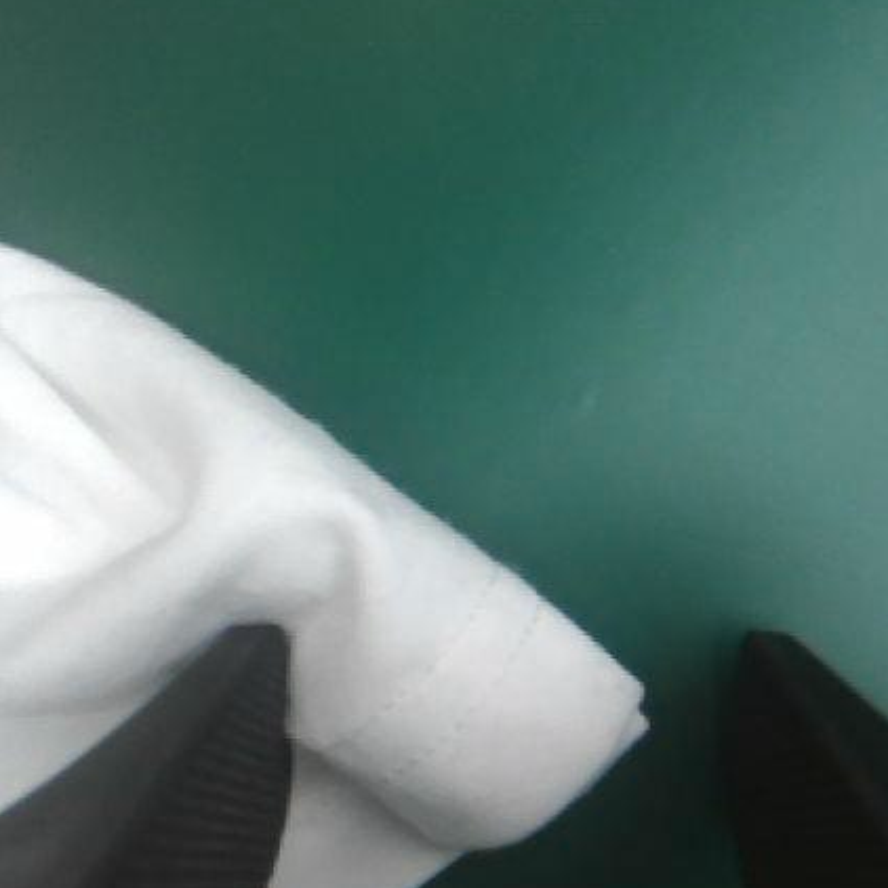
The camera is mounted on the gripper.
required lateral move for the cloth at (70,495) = left
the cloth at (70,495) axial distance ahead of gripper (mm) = 9
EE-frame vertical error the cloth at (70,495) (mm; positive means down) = -23
